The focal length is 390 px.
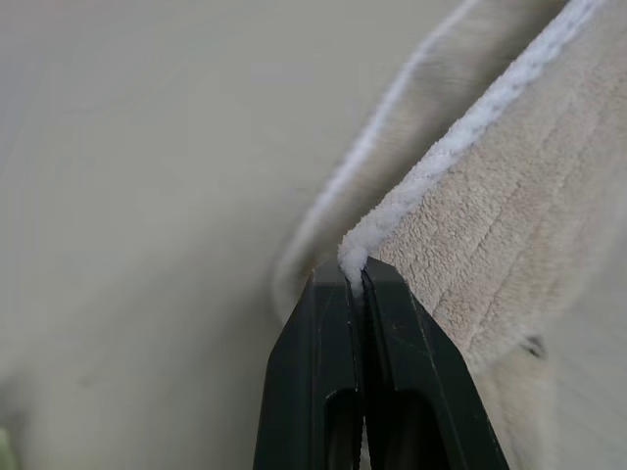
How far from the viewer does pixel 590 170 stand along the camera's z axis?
0.393ft

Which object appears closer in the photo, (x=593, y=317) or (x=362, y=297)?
(x=362, y=297)

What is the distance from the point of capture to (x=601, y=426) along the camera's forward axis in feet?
0.385

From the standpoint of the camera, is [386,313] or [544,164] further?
[544,164]

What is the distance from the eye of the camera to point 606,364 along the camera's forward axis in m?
0.120

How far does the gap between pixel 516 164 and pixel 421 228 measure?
0.038 metres

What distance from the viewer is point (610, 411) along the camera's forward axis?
0.387 feet

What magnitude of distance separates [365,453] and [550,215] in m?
0.091

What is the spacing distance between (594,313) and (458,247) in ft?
0.176

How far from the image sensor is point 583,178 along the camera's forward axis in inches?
4.69

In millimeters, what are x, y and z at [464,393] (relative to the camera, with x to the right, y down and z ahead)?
(23, 24, 59)

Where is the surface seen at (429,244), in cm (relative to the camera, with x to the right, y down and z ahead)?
(3.2, 0.2, 10.6)

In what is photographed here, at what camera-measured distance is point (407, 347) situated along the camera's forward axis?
64 mm

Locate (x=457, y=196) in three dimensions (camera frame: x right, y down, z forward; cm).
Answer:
(4.1, -1.2, 11.0)

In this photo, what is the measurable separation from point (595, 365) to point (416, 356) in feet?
0.311

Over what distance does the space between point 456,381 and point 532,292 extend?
0.068 m

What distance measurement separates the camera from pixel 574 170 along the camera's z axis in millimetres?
119

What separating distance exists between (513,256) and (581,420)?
58mm

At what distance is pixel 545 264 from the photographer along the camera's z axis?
0.375ft

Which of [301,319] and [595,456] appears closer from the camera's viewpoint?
[301,319]

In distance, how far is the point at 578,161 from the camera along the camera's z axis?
0.393 feet
